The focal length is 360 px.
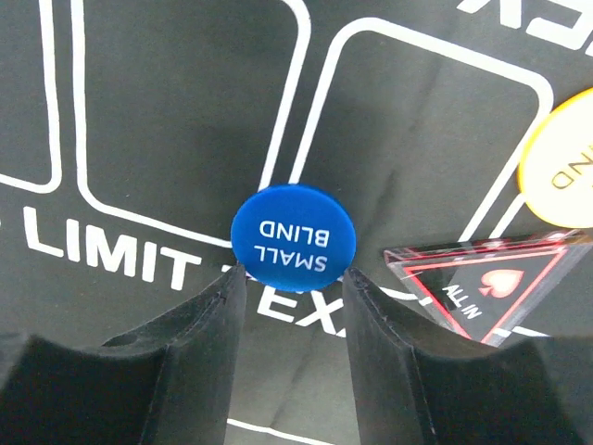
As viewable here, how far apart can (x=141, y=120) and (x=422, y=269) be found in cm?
11.6

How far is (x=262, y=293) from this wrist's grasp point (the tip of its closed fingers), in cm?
2.1

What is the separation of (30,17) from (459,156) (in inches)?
5.70

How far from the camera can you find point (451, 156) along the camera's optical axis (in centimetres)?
12.3

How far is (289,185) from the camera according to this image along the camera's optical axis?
0.428 ft

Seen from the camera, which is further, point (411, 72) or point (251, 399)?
point (251, 399)

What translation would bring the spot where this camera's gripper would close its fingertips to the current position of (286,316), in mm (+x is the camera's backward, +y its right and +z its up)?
(-19, -3, -22)

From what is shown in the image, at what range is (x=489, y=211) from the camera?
13.2 cm

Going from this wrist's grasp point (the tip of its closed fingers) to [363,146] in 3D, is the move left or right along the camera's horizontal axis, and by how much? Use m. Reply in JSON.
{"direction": "right", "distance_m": 0.024}

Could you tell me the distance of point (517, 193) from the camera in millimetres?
127

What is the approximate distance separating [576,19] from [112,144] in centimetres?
15.1

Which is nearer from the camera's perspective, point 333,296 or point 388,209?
point 388,209

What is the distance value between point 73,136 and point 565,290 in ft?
0.658

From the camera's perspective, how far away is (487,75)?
0.357 feet

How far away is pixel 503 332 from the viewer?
0.154 m

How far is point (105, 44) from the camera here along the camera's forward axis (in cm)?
11.5

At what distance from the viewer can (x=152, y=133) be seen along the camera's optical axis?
12.8cm

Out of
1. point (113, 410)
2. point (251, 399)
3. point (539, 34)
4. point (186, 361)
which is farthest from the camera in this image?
point (251, 399)

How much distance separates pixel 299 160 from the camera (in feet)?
0.422

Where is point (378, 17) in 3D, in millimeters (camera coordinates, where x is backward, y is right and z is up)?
(-104, 24, 60)

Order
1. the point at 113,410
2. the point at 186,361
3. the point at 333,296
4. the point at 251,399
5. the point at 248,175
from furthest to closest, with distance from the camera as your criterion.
the point at 251,399 > the point at 333,296 > the point at 248,175 > the point at 186,361 > the point at 113,410

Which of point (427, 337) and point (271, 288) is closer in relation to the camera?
point (427, 337)

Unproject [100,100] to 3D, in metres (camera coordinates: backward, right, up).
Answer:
(-0.124, -0.068, 0.043)

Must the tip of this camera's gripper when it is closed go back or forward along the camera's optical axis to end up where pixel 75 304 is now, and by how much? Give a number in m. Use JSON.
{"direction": "forward", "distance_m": 0.028}

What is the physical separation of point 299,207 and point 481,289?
7.9cm

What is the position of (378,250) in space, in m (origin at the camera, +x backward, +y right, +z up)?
(-0.145, 0.032, -0.010)
